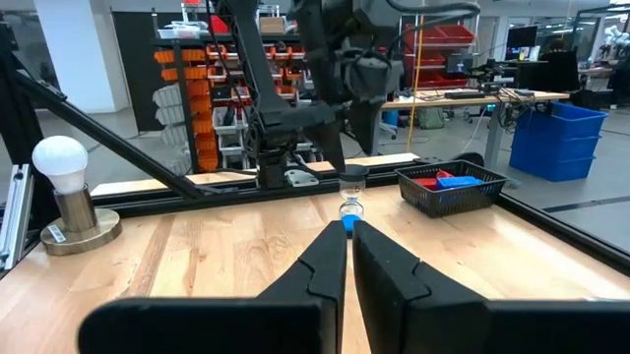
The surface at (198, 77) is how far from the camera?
2.19 meters

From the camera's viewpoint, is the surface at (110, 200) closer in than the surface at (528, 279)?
no

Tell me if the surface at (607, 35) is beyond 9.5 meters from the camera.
no

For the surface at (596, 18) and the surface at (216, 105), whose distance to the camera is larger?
the surface at (596, 18)

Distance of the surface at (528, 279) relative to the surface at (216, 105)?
2.20 meters

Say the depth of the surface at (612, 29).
4.60 meters

